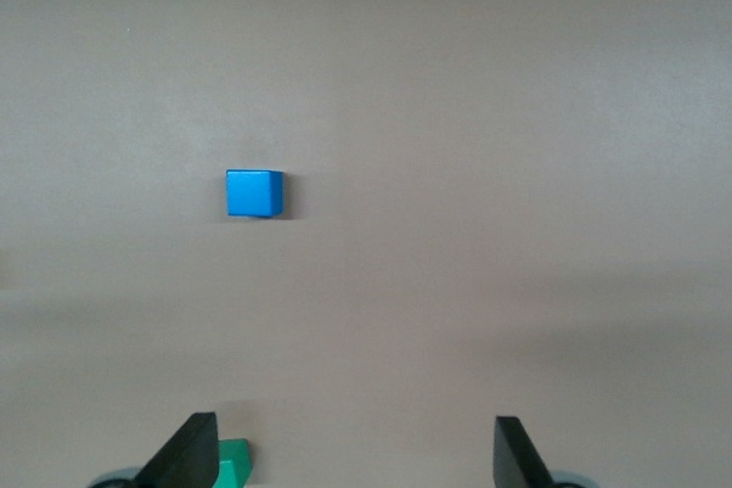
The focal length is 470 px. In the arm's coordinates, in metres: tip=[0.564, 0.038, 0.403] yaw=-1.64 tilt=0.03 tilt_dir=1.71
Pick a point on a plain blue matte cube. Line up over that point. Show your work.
Plain blue matte cube: at (255, 190)
Where the gripper would land: (390, 264)
Gap right in the picture: about -0.144 m
Gap up in the picture: about 0.089 m
Picture right, in the arm's axes = (cos(yaw), sin(yaw)) = (cos(-1.64), sin(-1.64)) = (-0.069, -0.998)
Picture up, in the arm's axes = (-sin(yaw), cos(yaw)) = (0.998, -0.069)
Move = gap right * picture right + gap up * picture up = -0.144 * (-0.069, -0.998) + 0.089 * (0.998, -0.069) = (0.099, 0.138) m
New position = tip + move = (0.564, 0.038) + (0.099, 0.138) = (0.663, 0.176) m
Distance to move = sqrt(0.099^2 + 0.138^2) = 0.170 m
Already lined up (within 0.02 m)? 0.170 >= 0.02, so no
